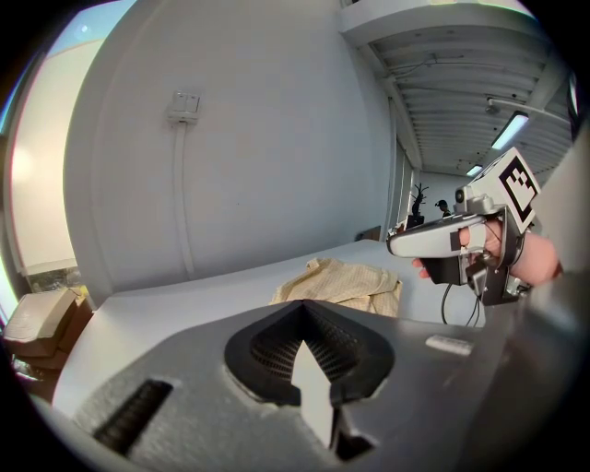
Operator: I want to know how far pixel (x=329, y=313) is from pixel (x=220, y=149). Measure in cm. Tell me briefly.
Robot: Around 49.6 cm, point to point.
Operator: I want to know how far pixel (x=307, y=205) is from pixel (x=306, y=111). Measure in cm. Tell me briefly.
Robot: Around 44.4 cm, point to point.
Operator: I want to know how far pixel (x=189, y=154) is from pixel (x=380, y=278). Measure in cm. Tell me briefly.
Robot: Around 59.1 cm, point to point.
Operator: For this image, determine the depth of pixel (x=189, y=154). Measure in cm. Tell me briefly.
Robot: It's roughly 30.9 cm from the lens.
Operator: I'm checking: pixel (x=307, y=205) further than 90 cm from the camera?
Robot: no
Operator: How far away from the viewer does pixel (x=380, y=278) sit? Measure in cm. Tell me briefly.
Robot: Roughly 26.7 cm.
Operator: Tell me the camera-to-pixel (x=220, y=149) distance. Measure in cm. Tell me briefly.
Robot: 36.3 cm, roughly.
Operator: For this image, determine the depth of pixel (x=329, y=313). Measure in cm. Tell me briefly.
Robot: Its depth is about 7.7 cm.
